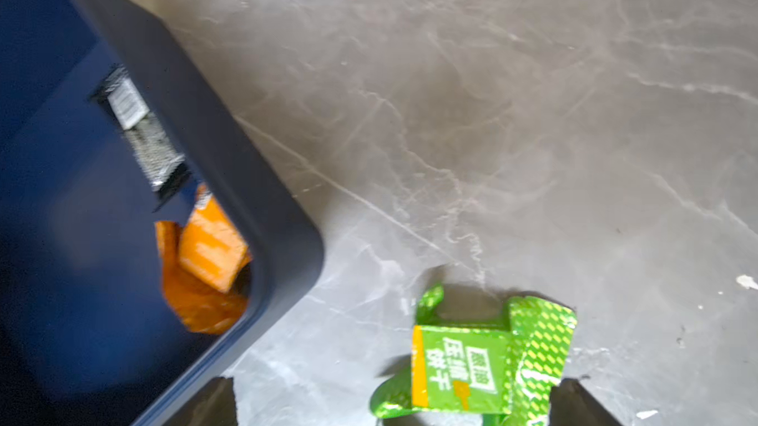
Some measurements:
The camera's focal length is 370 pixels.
- If you covered the left half of this photo with your hand, would most of the orange packet near <213, 250> still be visible?
- No
- Does nudging the green packet near <487, 369> on its left side, as the camera sees it, move it closer or farther, relative to the orange packet near <213, 250>?
- Farther
- If the robot kept only the left half of the image, would the part of the dark blue storage box near <3, 302> still be visible?
- Yes
- After flipping this image so top swaps with bottom, is the dark blue storage box near <3, 302> on the right or left?
- Left
